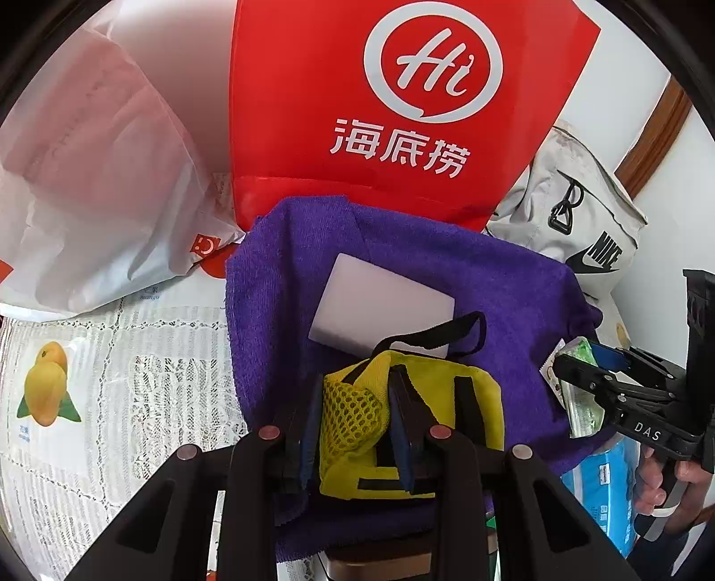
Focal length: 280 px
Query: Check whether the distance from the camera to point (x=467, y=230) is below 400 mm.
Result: yep
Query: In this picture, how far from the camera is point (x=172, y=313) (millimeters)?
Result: I'd estimate 156 mm.
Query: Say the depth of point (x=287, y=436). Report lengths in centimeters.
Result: Roughly 7.6 cm.
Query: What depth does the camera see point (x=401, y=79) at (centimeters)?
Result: 11.2 cm, roughly.
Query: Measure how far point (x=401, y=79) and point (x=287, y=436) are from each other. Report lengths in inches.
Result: ~7.0 in
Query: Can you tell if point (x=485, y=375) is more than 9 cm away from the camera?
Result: yep
